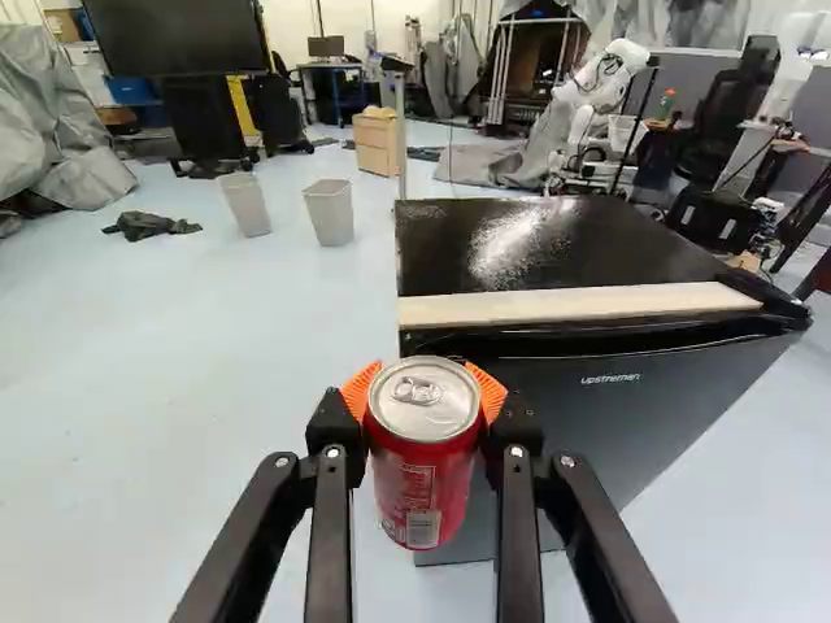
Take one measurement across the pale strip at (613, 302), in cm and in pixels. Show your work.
Physical size: about 42.7 cm
Edge pixels: (397, 314), (748, 296)
Apparent size = sqrt((748 - 397)^2 + (314 - 296)^2) = 351 px
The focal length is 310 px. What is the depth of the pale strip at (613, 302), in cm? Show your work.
Distance = focal length * physical size / apparent size = 310 * 42.7 / 351 = 37.7 cm
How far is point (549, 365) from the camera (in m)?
0.33
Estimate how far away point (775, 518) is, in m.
0.91
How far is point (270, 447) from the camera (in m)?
1.05
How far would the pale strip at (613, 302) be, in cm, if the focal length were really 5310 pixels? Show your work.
Distance = focal length * physical size / apparent size = 5310 * 42.7 / 351 = 646.0 cm
